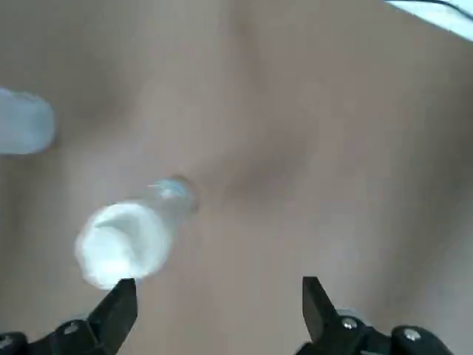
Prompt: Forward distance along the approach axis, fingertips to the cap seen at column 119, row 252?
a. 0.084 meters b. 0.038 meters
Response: a

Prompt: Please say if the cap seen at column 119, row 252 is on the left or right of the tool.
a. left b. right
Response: a

